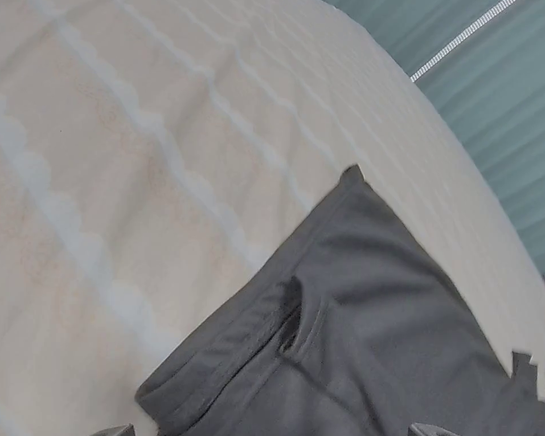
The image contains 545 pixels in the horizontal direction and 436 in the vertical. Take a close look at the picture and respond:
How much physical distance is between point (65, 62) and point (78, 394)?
202 millimetres

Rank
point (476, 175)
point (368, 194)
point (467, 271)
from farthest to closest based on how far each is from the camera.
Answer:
1. point (476, 175)
2. point (467, 271)
3. point (368, 194)

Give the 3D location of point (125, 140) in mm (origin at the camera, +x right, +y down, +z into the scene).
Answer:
(-83, -47, 162)

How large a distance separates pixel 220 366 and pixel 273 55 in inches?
14.09

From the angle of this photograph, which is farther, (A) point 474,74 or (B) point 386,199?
(A) point 474,74

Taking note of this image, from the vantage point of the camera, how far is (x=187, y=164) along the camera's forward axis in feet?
0.59

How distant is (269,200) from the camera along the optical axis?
20.5 centimetres

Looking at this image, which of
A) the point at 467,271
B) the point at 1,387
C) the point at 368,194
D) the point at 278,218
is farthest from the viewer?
the point at 467,271

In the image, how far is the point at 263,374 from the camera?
0.13 m

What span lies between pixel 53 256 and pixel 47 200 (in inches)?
1.12

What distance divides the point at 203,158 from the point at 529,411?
1.862ft

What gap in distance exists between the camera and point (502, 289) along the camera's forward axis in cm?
48.1

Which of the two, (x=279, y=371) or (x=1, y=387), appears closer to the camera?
(x=1, y=387)

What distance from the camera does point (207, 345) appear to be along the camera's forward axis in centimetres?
12.3

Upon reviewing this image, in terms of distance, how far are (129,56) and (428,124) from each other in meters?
0.78

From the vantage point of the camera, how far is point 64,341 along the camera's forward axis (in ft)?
0.30

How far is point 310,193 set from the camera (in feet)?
0.78

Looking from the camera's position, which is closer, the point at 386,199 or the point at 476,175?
the point at 386,199

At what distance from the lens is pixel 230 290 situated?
15.1 centimetres

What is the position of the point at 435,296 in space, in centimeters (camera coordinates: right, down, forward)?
(16.3, 7.2, 26.5)

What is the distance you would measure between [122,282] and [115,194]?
0.05 metres

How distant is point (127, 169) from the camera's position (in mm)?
152

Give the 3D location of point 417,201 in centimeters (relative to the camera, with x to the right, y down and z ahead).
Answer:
(19.1, -2.8, 37.7)
